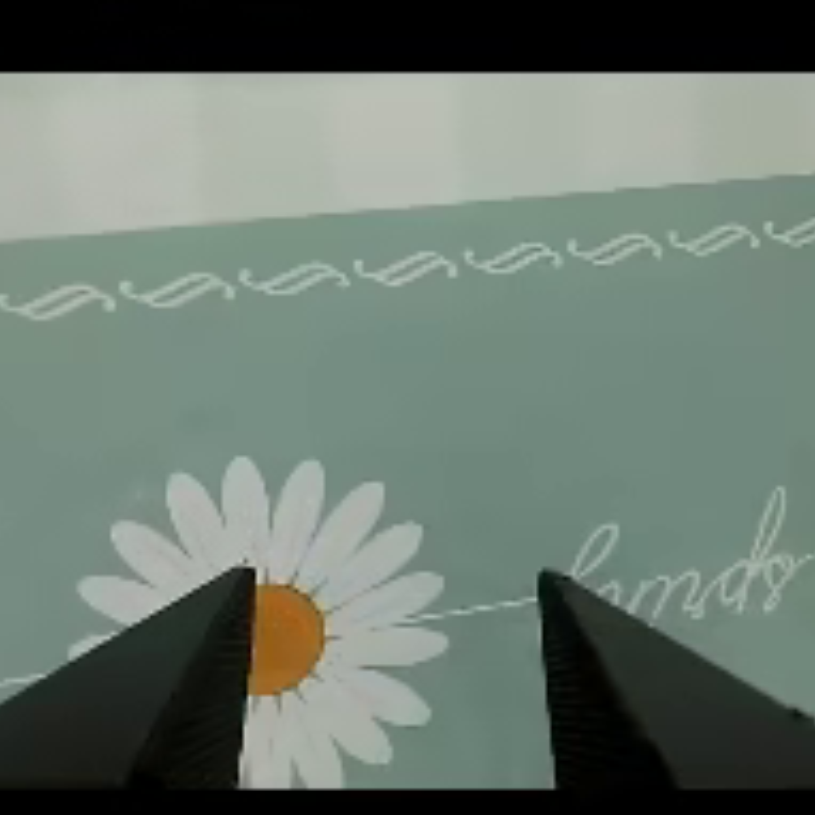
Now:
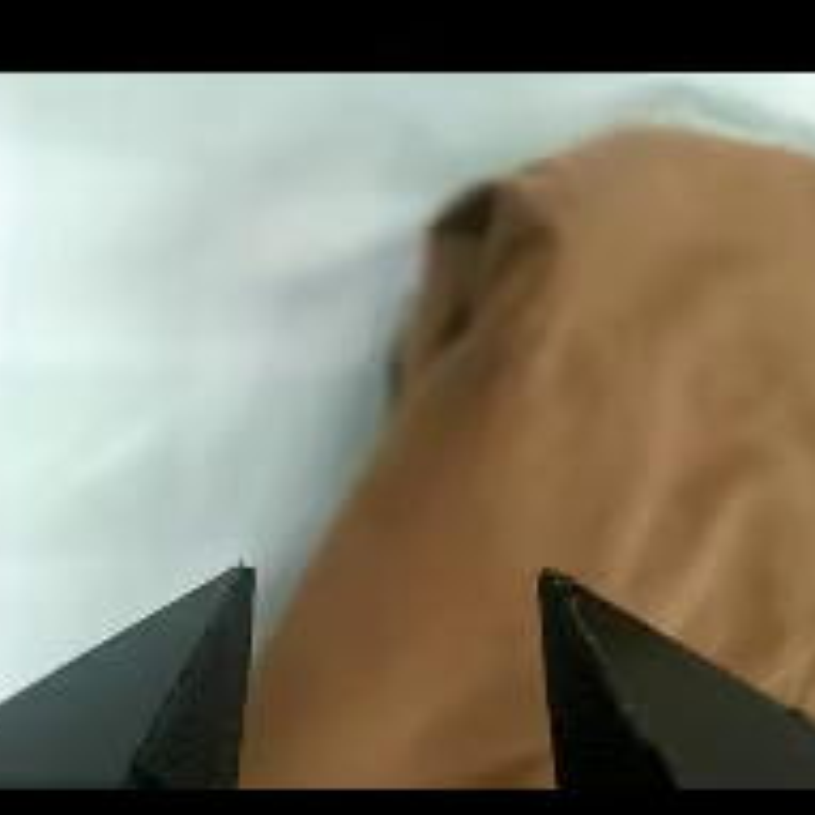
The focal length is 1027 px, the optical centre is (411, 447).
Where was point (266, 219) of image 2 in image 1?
out of view
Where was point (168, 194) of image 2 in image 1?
out of view
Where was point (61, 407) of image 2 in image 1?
out of view
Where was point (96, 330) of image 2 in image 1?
out of view
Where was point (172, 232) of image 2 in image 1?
out of view
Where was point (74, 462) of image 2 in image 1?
out of view
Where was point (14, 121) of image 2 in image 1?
out of view
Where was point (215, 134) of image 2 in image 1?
out of view
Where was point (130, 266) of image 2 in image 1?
out of view
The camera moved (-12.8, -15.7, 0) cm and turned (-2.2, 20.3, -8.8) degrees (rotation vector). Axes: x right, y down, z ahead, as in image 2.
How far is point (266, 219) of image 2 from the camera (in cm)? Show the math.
Same point in image 1: out of view, so can't triangulate
Estimated depth ≈ 22.3 cm
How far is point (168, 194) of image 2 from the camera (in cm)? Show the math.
Same point in image 1: out of view, so can't triangulate
Estimated depth ≈ 21.0 cm
